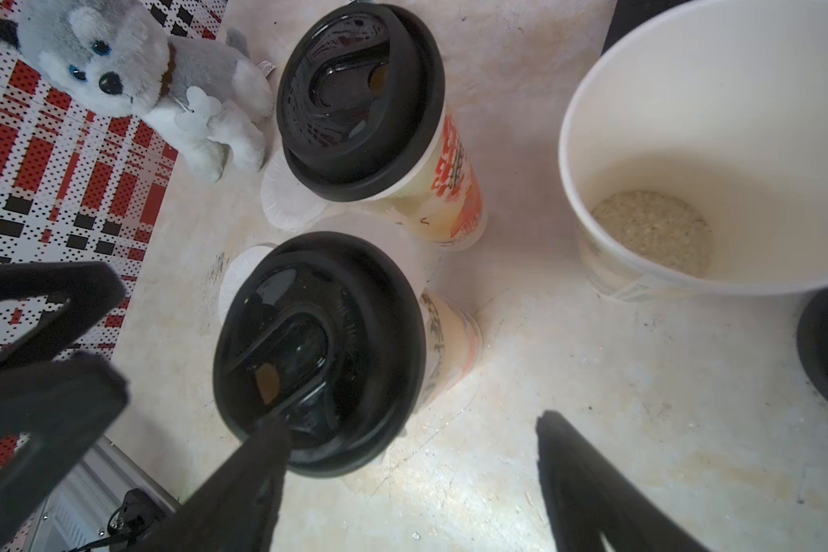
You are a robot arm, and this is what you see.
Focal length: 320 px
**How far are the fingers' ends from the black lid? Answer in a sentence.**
The distance separating the black lid from the fingertips is 4.8 centimetres.

